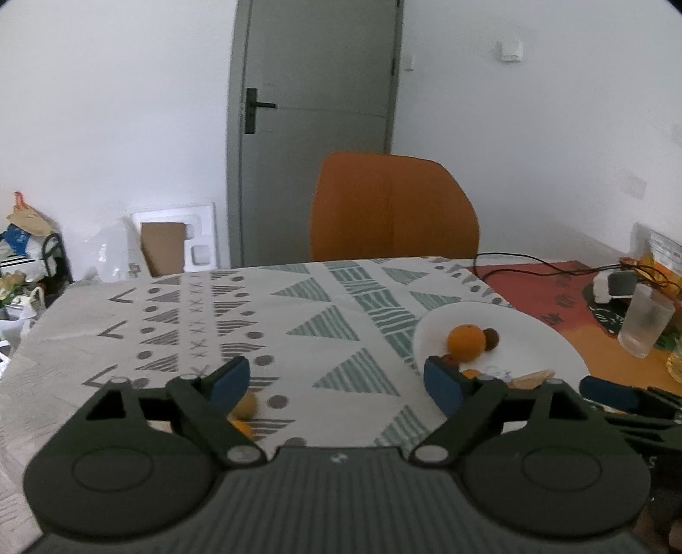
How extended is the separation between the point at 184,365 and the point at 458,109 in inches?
52.39

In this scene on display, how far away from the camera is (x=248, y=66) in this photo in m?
1.26

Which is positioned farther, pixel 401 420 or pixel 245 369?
pixel 401 420

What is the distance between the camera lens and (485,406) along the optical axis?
0.255 ft

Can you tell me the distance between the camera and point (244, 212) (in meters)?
1.59

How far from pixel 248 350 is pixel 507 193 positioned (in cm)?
102.2

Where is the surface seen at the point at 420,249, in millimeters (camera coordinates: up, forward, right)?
(75, 831, 212)

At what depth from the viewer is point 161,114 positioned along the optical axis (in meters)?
1.23

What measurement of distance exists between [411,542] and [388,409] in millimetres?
241

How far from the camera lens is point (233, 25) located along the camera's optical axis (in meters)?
1.12

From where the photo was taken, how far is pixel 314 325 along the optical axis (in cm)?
36.1

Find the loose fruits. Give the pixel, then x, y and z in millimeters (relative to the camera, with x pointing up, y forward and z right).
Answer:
(244,413), at (-110, 234, -78)

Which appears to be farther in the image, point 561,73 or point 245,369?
point 561,73

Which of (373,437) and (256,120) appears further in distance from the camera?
(256,120)

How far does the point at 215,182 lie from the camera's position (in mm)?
1481

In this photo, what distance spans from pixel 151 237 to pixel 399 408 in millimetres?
1573

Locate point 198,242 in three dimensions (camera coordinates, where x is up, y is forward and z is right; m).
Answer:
(0.184, 1.544, -0.738)

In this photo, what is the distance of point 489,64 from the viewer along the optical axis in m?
0.91

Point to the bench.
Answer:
(299, 325)
